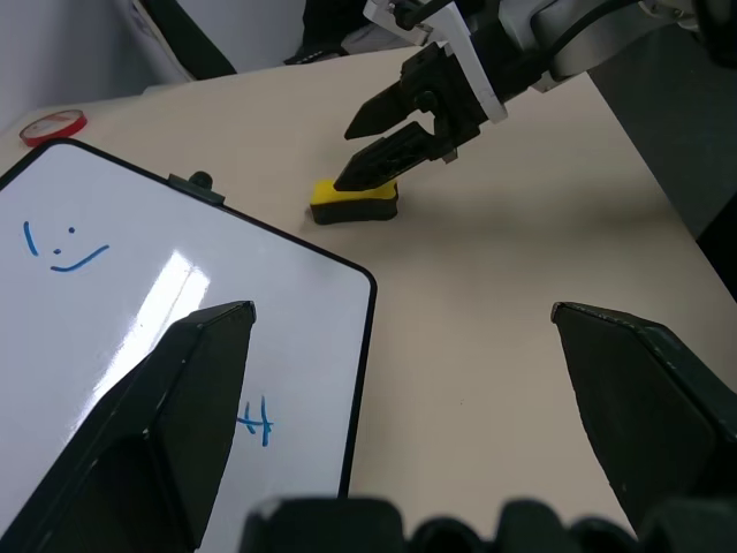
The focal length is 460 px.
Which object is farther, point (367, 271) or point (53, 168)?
point (367, 271)

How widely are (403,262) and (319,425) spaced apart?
13.4cm

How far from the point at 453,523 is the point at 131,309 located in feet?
0.628

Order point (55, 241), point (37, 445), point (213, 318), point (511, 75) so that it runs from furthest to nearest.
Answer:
point (511, 75)
point (55, 241)
point (37, 445)
point (213, 318)

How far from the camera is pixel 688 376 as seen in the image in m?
0.066

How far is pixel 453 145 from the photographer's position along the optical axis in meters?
0.302

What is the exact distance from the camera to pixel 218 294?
22.9 cm

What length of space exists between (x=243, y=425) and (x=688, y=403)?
0.571ft

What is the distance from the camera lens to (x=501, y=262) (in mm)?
296

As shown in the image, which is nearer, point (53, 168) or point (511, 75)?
point (53, 168)

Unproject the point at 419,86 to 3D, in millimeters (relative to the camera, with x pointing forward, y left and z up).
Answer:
(284, -32, 121)

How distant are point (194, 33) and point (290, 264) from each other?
702mm

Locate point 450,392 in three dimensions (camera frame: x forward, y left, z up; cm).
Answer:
(23.9, -4.3, -5.9)

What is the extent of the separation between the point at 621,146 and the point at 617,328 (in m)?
0.344

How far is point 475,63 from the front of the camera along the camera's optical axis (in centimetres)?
26.1

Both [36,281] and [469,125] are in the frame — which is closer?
[36,281]

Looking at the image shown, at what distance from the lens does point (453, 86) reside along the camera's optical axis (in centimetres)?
27.9

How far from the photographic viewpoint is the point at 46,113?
736 mm

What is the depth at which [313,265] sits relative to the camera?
26.9cm

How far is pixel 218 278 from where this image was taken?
0.234 meters

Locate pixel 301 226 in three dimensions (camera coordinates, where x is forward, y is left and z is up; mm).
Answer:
(365, 54, 42)

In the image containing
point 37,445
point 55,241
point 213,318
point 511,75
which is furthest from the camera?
point 511,75

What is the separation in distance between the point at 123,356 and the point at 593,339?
181 mm
